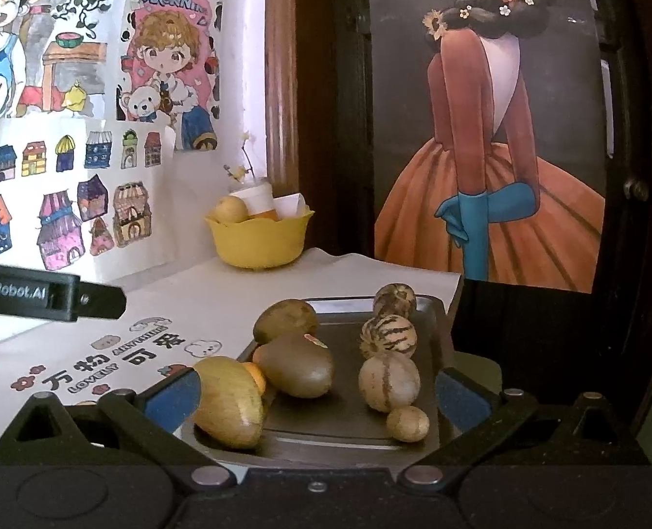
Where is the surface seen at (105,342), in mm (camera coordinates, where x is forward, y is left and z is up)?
(384, 274, -93)

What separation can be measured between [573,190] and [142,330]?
3.017 feet

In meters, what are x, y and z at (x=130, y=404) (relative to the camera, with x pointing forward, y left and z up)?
(0.077, 0.049, -0.035)

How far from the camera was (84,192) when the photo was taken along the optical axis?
454 mm

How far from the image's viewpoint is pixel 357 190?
945 mm

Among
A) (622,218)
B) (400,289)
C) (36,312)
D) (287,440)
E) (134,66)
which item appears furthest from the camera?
(622,218)

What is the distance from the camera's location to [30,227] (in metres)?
0.380

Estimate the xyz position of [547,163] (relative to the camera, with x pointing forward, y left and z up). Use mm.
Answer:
(726, -526, 245)

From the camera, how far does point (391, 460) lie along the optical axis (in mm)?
207

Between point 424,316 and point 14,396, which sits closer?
point 14,396

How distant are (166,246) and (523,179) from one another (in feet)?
2.608

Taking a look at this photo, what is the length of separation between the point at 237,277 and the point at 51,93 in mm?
448

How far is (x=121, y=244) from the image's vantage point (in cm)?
52.9

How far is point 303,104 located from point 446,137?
1.145 ft

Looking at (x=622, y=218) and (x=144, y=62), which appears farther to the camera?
(x=622, y=218)

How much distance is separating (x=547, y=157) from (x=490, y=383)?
1.782 feet

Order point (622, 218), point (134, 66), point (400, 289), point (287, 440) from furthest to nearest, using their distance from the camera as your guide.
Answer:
point (622, 218), point (134, 66), point (400, 289), point (287, 440)

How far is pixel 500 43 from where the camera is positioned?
0.689 metres

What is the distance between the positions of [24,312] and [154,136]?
0.549 metres

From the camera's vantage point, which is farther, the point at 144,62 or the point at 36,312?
the point at 144,62

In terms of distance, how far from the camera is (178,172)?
634 mm

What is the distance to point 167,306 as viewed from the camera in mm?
504

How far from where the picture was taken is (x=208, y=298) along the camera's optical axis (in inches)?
21.20
